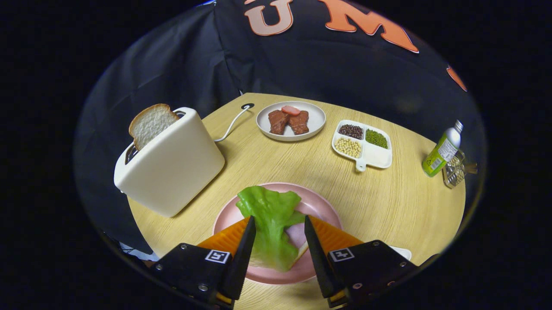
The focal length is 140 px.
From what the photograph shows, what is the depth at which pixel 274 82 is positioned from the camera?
744 mm

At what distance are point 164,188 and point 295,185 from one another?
0.756ft

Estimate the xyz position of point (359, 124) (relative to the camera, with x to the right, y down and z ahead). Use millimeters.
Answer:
(232, -123, 358)

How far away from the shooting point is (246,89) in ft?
2.89

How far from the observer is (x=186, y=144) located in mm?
192

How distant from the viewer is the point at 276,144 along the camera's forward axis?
1.153 feet

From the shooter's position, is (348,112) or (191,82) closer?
(348,112)

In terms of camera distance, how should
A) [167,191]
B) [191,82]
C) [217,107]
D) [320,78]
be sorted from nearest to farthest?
[167,191], [320,78], [191,82], [217,107]

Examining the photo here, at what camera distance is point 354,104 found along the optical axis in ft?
1.67

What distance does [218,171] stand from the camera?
11.38 inches

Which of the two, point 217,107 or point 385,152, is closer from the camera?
point 385,152

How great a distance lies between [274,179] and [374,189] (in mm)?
208

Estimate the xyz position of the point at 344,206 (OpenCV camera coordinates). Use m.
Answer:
(0.115, 0.093, 0.221)

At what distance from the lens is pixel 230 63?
0.70 m

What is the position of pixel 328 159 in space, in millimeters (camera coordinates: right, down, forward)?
(106, -2, 299)

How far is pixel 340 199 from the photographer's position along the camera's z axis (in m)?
0.23

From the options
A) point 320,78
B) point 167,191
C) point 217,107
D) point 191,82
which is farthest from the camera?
point 217,107

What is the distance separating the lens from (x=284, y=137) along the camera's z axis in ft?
1.09

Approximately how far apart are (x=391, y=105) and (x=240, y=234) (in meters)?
0.64

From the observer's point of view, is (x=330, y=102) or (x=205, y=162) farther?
(x=330, y=102)

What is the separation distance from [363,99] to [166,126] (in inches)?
25.49

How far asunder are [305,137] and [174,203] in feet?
1.11

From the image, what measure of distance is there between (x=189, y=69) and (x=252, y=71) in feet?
1.48
